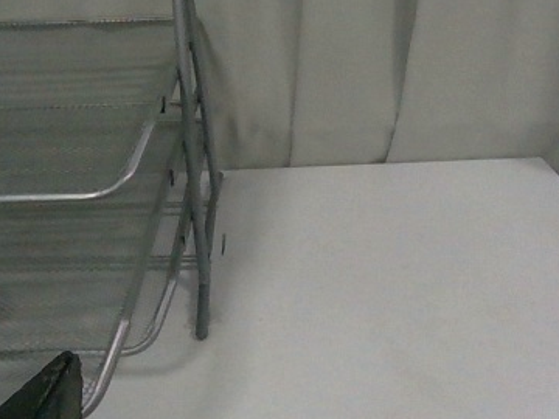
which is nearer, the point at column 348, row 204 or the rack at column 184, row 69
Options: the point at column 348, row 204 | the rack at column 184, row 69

the rack at column 184, row 69

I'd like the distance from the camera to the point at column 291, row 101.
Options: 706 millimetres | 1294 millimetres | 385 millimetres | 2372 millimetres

706 millimetres

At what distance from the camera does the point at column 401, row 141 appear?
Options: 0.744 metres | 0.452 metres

0.744 metres

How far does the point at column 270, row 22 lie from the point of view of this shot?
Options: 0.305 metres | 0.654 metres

0.654 metres

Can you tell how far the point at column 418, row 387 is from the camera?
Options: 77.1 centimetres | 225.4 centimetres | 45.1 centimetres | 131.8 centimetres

45.1 centimetres

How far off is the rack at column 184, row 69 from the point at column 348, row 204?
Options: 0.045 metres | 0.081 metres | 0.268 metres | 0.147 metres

0.268 metres

